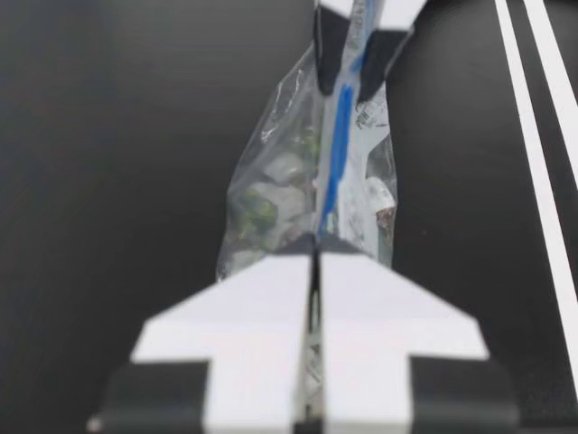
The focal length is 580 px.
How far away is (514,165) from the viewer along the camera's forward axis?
281 millimetres

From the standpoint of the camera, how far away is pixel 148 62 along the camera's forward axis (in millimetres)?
318

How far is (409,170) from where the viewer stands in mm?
277

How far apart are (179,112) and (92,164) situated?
5.1 centimetres

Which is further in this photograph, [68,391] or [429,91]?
[429,91]

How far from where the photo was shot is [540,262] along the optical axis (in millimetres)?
252

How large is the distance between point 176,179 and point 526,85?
0.190 meters

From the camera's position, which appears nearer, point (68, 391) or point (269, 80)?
point (68, 391)

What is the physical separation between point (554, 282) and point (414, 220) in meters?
0.065

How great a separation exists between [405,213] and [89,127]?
0.164 m

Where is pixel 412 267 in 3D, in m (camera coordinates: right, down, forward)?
(0.045, 0.023, 0.249)

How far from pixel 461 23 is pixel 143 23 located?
18.5 centimetres

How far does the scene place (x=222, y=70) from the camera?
316mm

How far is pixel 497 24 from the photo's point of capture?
0.329 m

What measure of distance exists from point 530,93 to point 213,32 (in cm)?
17.9

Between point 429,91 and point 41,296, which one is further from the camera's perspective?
point 429,91

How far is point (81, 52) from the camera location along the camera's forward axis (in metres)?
0.322

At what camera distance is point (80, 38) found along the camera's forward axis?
0.329 m

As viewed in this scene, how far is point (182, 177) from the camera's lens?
0.279 metres

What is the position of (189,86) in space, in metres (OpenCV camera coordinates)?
(-0.063, -0.069, 0.310)

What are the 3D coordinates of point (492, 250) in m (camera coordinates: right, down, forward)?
(0.082, 0.016, 0.255)
